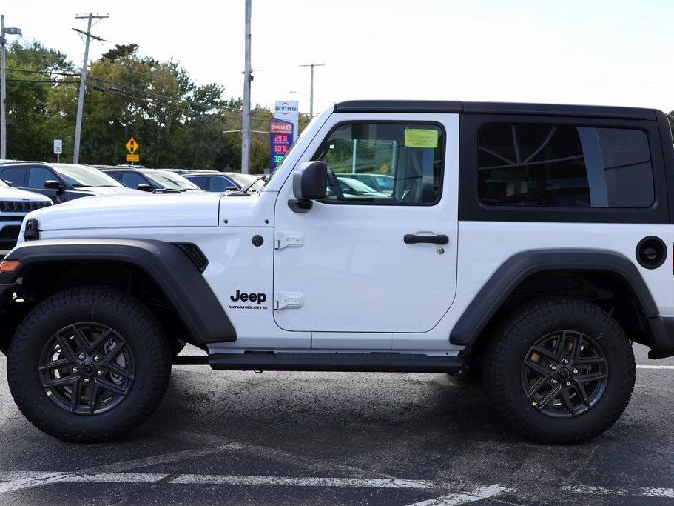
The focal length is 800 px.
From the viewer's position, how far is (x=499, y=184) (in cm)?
453

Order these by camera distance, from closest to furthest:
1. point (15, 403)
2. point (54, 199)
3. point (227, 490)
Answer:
point (227, 490), point (15, 403), point (54, 199)

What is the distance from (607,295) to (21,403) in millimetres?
3404

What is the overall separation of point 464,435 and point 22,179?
43.8 feet

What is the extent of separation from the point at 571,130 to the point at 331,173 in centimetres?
140

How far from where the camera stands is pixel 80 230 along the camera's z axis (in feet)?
14.6

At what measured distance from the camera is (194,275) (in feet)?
14.3

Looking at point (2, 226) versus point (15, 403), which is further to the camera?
point (2, 226)

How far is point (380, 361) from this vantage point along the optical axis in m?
4.41

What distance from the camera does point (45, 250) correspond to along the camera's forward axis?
169 inches

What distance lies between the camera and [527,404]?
4484mm

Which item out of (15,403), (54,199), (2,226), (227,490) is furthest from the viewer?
(54,199)

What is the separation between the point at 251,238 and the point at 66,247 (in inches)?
39.3

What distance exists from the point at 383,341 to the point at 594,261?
1.25 metres

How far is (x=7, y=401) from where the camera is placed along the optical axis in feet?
17.3

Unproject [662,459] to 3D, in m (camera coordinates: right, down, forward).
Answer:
(1.78, 1.13, 4.37)

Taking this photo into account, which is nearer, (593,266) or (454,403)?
(593,266)

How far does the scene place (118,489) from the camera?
12.5 feet

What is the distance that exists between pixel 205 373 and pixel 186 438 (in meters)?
1.65

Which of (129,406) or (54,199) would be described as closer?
(129,406)

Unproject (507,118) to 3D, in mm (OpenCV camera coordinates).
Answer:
(967, -765, 4542)

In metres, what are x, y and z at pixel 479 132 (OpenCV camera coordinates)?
(0.81, -0.68, 4.54)

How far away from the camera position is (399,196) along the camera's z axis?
14.8ft
